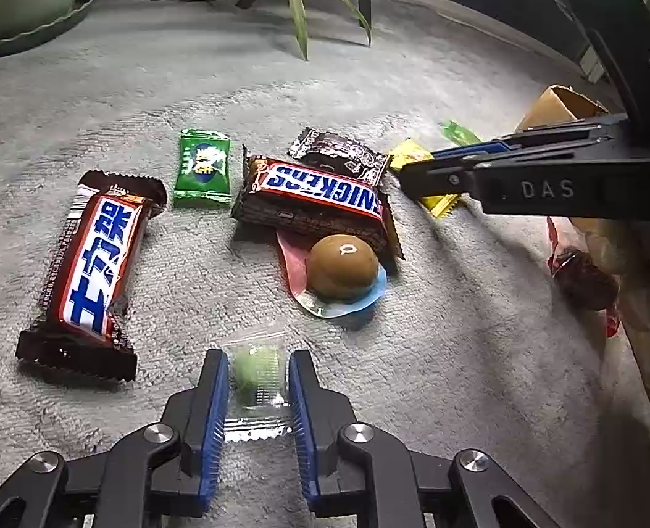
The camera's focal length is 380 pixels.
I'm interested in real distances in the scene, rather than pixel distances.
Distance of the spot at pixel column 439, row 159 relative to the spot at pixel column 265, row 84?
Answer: approx 12.0 centimetres
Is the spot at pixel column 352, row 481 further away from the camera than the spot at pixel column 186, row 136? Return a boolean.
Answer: false
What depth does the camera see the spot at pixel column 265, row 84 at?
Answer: Close to 22.0 centimetres.
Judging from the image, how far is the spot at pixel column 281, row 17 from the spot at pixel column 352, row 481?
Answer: Around 34.9 centimetres, point to point.
